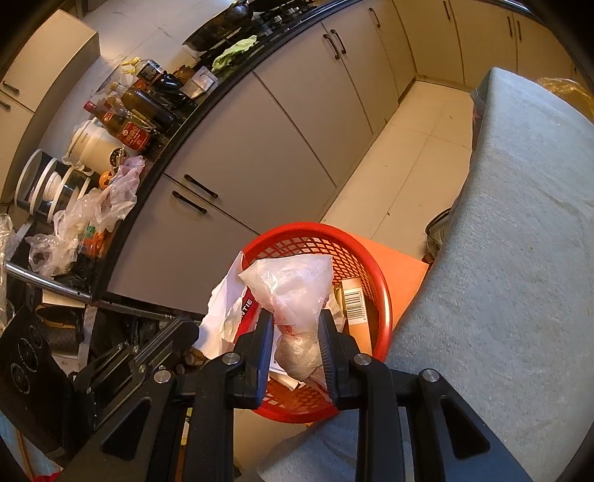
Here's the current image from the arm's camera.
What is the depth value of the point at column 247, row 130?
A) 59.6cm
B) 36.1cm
A
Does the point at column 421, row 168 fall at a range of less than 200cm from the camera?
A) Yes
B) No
A
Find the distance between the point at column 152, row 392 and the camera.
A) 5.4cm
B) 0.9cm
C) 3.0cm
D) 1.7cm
A
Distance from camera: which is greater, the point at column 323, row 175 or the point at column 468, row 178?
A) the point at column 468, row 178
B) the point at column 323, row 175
B
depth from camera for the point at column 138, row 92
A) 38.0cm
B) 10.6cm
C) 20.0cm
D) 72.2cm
A
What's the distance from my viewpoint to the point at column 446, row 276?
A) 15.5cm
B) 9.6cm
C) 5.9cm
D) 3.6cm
A
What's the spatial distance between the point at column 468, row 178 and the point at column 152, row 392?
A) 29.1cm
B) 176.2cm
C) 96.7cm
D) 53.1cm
A
